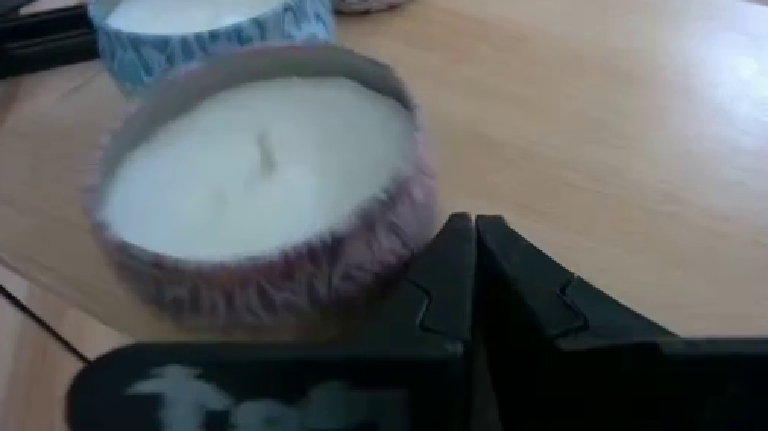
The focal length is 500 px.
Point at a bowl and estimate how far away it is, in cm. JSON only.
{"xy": [284, 289], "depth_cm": 7.6}
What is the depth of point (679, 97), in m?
0.149
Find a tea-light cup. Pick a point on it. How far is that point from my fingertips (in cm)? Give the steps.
Where the fingertips would meet: pixel (484, 242), depth ≈ 10.9 cm
Tea-light cup: pixel (261, 199), depth ≈ 8.8 cm
Ahead = object depth - fingertip depth = 8.8 - 10.9 = -2.1 cm
Right of the fingertips ≈ -4.2 cm
Down from the fingertips ≈ -1.1 cm
Straight-line distance = √(ahead² + right² + down²) = √((-2.1)² + (-4.2)² + (-1.1)²) = 4.8 cm
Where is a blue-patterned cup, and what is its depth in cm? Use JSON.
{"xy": [143, 55], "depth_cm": 11.4}
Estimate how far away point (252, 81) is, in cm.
11.0
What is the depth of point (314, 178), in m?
0.091
